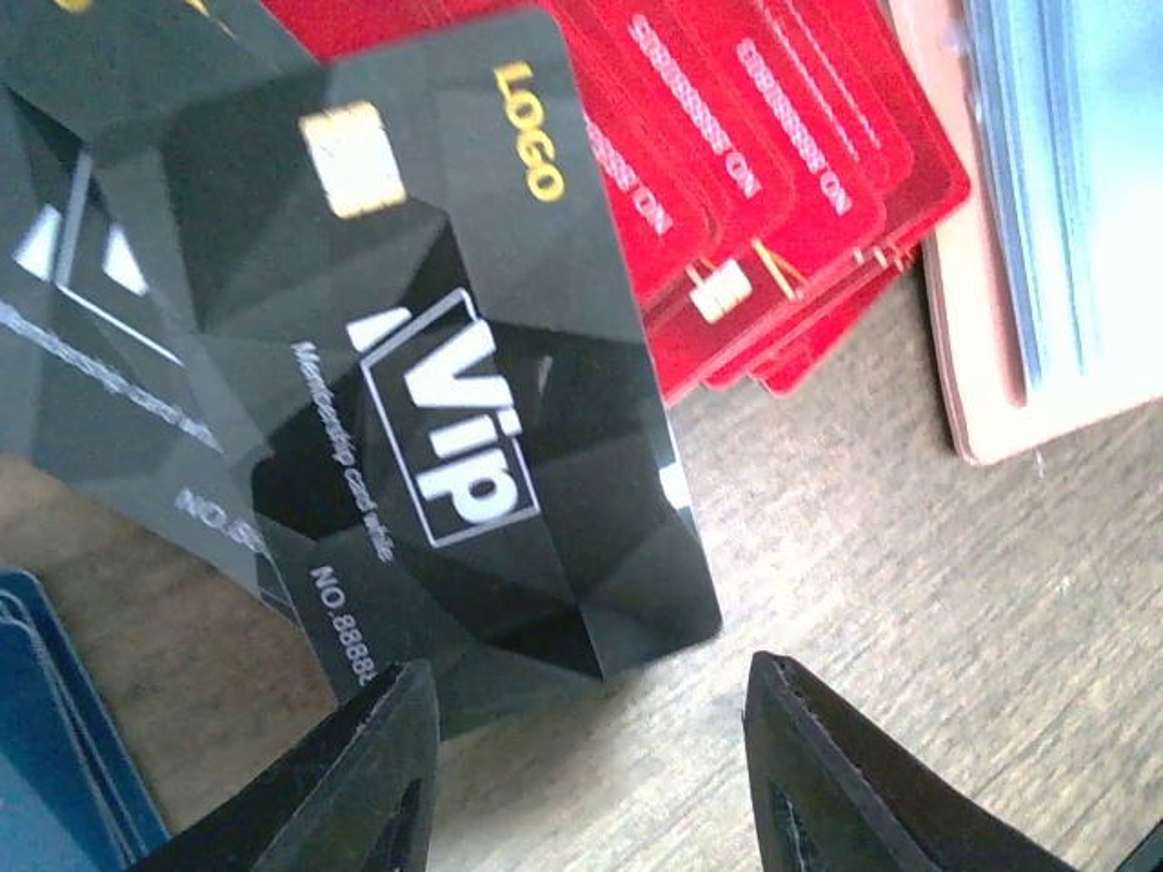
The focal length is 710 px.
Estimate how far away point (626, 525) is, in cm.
9.6
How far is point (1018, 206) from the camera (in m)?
0.12
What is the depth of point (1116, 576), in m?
0.15
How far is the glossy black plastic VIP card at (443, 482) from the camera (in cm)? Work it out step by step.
Real size ≈ 8.3 cm
Endpoints: (319, 71), (512, 709)
Apparent size = √((512 - 319)² + (709 - 71)²) = 667 px
Depth = focal length · real size / apparent size = 710 · 8.3 / 667 = 8.8 cm
